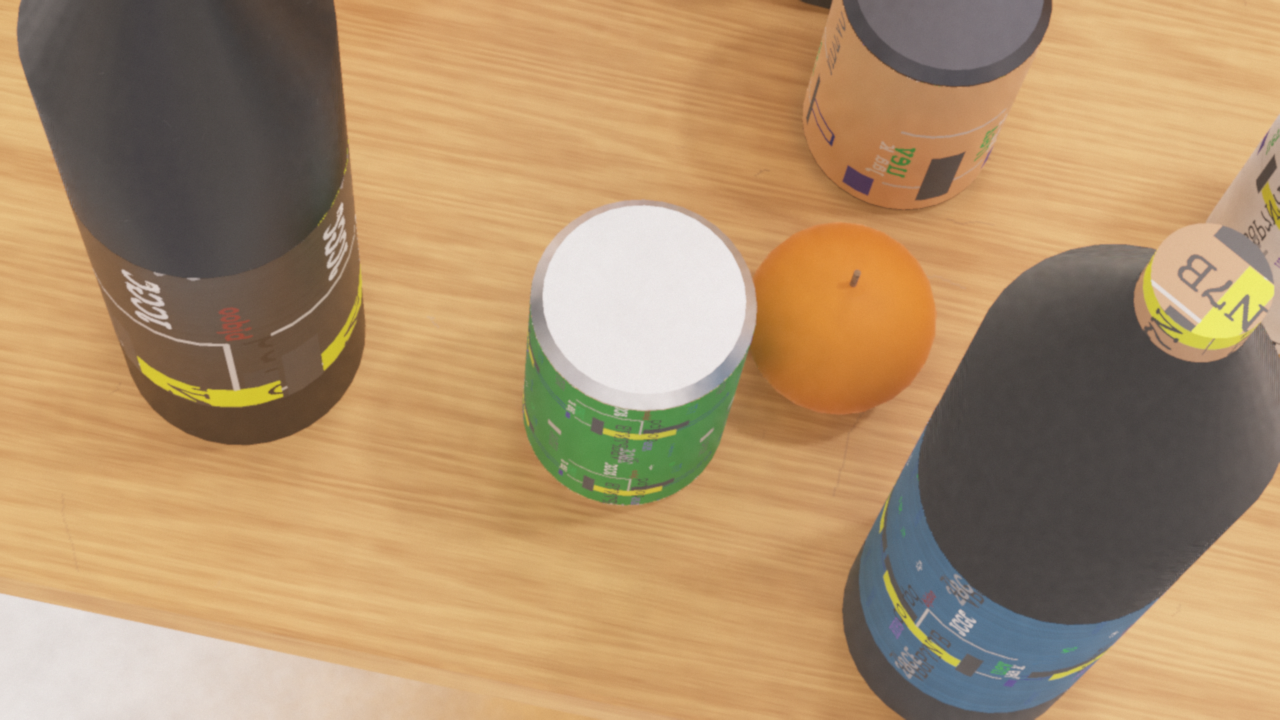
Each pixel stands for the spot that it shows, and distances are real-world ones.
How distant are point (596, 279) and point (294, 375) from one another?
0.12 metres

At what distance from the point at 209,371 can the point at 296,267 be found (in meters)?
0.07

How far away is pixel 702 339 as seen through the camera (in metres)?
0.79

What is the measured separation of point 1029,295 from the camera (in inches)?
25.78

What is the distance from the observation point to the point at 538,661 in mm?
862

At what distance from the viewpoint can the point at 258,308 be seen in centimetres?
76.9

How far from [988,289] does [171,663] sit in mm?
934

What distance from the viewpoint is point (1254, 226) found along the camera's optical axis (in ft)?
2.85

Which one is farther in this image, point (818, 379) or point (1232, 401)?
point (818, 379)

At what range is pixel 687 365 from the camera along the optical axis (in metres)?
0.79

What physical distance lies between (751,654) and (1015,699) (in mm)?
104

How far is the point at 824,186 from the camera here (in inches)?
36.84

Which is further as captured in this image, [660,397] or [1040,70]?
[1040,70]

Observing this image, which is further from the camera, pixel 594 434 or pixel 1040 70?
pixel 1040 70

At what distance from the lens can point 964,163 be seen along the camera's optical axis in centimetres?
90.3

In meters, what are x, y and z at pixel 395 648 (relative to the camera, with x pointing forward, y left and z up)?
(0.860, 0.086, -0.101)

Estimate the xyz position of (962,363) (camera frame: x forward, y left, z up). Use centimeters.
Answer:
(68.0, -8.9, -0.1)
